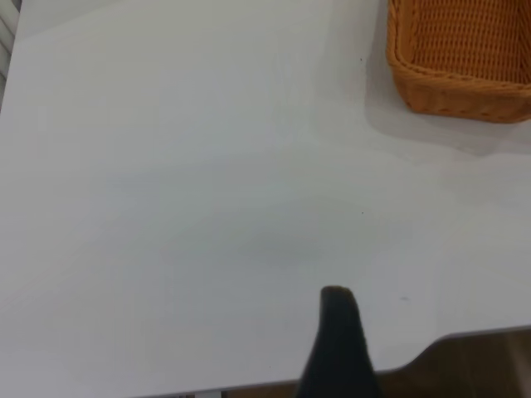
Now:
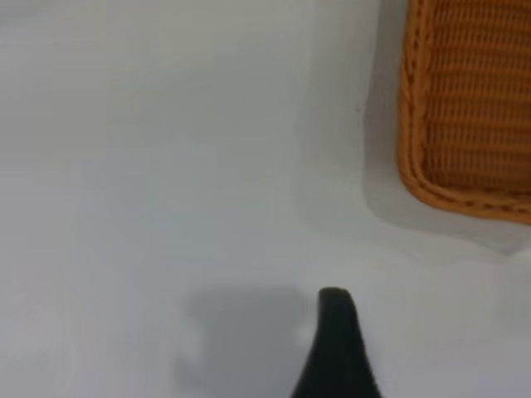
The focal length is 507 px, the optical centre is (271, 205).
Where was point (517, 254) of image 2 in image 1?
[489, 159]
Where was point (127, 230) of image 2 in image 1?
[176, 134]
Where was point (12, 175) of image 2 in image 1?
[92, 95]
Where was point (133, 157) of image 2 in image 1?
[186, 87]
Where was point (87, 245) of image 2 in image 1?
[144, 143]
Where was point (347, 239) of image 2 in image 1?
[350, 145]
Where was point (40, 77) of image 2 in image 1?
[121, 35]
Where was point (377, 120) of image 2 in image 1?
[376, 68]
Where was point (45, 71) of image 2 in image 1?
[125, 32]
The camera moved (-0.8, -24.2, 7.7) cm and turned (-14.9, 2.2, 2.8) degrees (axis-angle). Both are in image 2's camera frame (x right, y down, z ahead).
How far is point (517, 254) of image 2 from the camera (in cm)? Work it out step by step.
Match in image 1: (489, 159)
Lens distortion: small
With the camera's turn undone = (489, 159) rotated by (14.9, -2.2, -2.8) degrees = (473, 11)
Parallax in y = 11 - 254 = -243 px
Pixels from centre = 11 - 205 = -194 px
Depth = (focal length · move down - pixels from centre · move ahead) / parallax = (507 · (-24.2) - (-194) · 7.7) / (-243) = (-12269.4 - (-1493.8)) / (-243) = -10775.6 / (-243) = 44.3 cm
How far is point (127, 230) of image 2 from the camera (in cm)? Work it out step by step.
Match in image 1: (176, 134)
Lens distortion: small
With the camera's turn undone = (176, 134) rotated by (14.9, -2.2, -2.8) degrees = (141, -4)
Parallax in y = -4 - 230 = -234 px
Pixels from centre = -4 - 205 = -209 px
Depth = (focal length · move down - pixels from centre · move ahead) / parallax = (507 · (-24.2) - (-209) · 7.7) / (-234) = (-12269.4 - (-1609.3)) / (-234) = -10660.1 / (-234) = 45.6 cm
